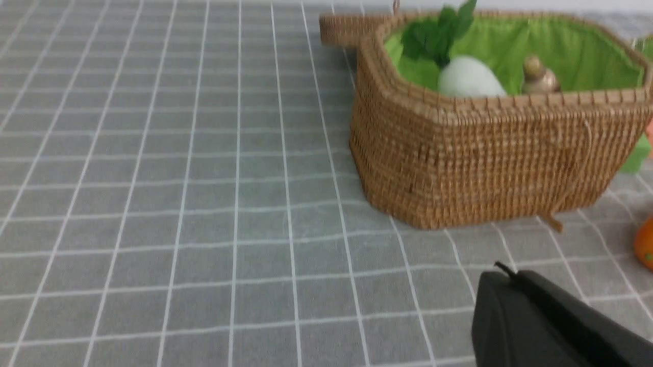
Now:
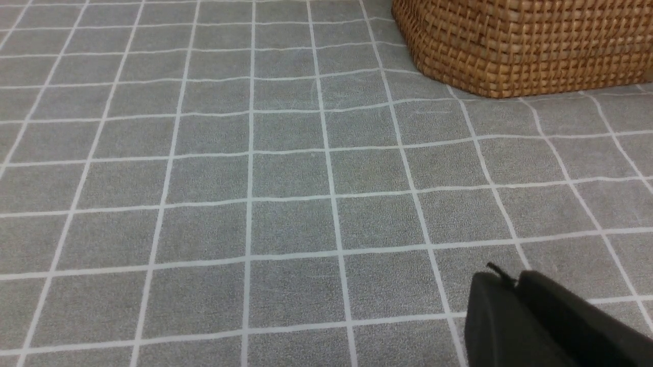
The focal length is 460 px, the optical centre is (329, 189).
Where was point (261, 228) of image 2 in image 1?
[241, 351]
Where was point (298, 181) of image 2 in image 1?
[270, 308]
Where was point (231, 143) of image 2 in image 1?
[219, 272]
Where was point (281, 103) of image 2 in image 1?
[259, 233]
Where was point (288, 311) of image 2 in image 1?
out of view
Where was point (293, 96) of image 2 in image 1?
[268, 227]
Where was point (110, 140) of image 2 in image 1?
[122, 271]
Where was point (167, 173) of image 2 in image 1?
[168, 301]
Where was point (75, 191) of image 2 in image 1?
[96, 320]
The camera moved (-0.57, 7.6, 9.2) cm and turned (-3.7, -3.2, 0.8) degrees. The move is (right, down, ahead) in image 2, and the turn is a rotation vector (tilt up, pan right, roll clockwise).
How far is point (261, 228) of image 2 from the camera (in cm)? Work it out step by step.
Same point in image 1: (241, 351)
Lens distortion: small
With the camera's turn undone = (241, 351) rotated by (3.7, 3.2, -0.8) degrees = (271, 318)
Shift in y = 318 - 228 = 90 px
Pixels from centre = 318 - 189 = 129 px
Depth = (focal length * move down - pixels from centre * move ahead) / shift = (460 * 7.6 - 129 * 9.2) / 90 = (3496 - 1186.8) / 90 = 2309.2 / 90 = 25.7 cm
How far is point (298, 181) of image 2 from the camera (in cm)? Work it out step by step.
Same point in image 1: (270, 308)
Lens distortion: small
With the camera's turn undone = (270, 308) rotated by (3.7, 3.2, -0.8) degrees = (298, 277)
Shift in y = 277 - 181 = 96 px
Pixels from centre = 277 - 189 = 88 px
Depth = (focal length * move down - pixels from centre * move ahead) / shift = (460 * 7.6 - 88 * 9.2) / 96 = (3496 - 809.6) / 96 = 2686.4 / 96 = 28.0 cm
